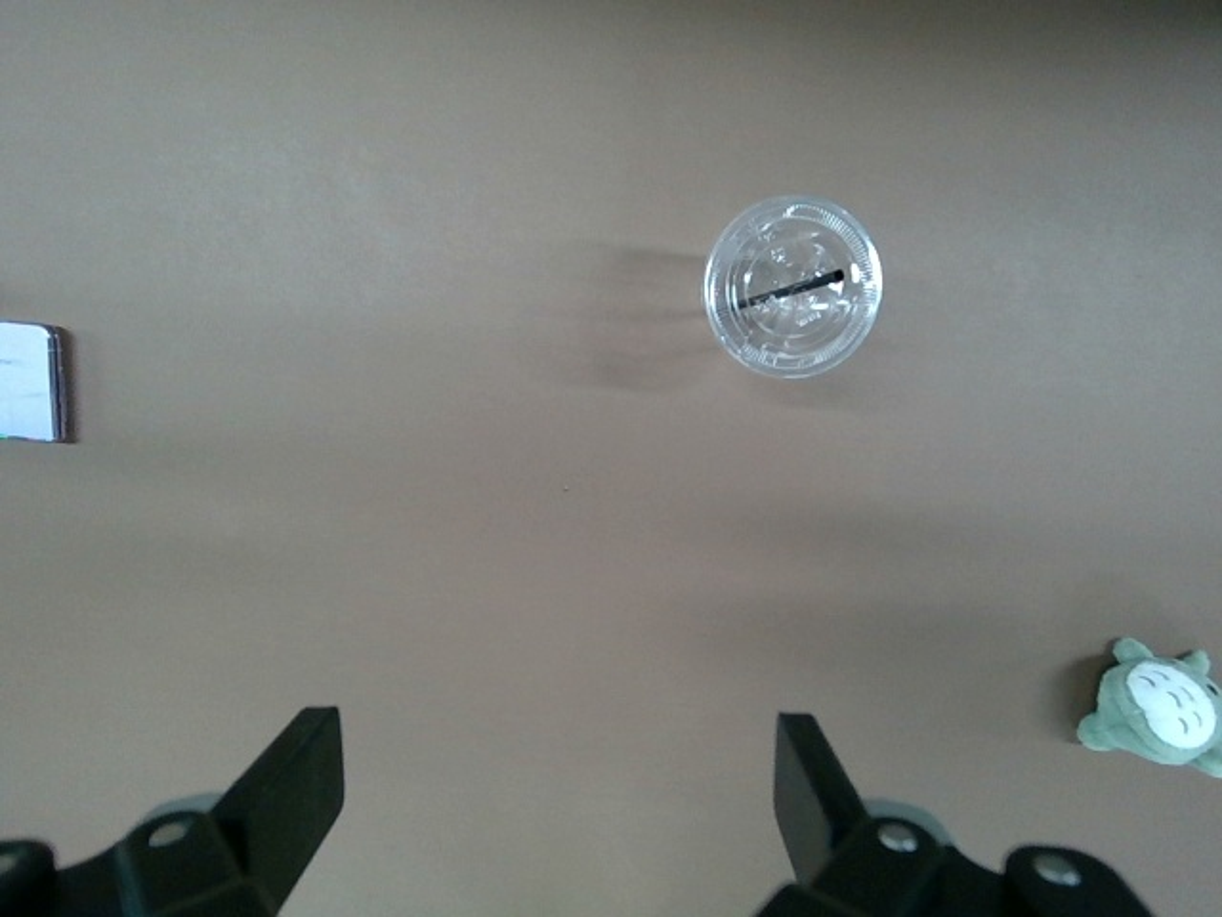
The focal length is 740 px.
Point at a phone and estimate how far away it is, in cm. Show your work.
Position in the image: (31, 383)
Edges: (37, 323), (37, 440)
Size in pixels = 440 - 323 = 117 px
Real size ≈ 8.5 cm
Distance from the camera = focal length × real size / size in pixels = 740 × 8.5 / 117 = 53.8 cm
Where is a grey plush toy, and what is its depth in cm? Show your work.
Position in the image: (1159, 705)
Edges: (1147, 760), (1170, 657)
Size in pixels = √((1170 - 1147)² + (760 - 657)²) = 106 px
Real size ≈ 7.9 cm
Distance from the camera = focal length × real size / size in pixels = 740 × 7.9 / 106 = 55.2 cm
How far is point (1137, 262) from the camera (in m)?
0.541
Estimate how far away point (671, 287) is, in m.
0.543
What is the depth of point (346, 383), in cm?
55.3
